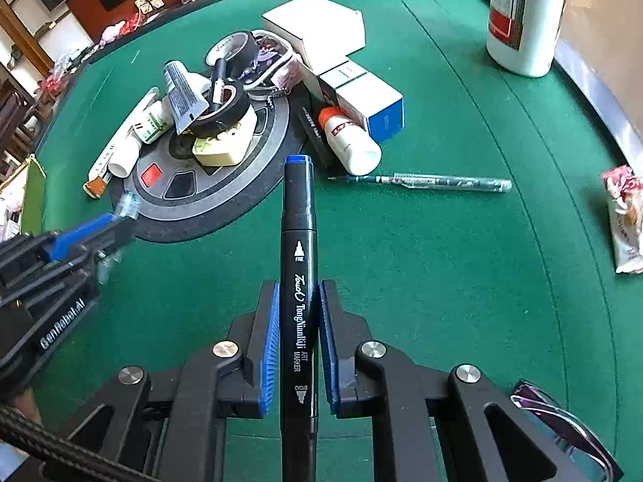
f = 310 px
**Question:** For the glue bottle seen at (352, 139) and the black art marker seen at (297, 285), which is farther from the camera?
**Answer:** The glue bottle

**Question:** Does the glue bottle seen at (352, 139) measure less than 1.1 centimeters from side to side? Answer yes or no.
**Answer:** No

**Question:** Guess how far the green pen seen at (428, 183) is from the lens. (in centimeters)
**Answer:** 20.0 centimeters

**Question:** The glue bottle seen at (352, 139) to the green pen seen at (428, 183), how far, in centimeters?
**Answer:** 6.0 centimeters

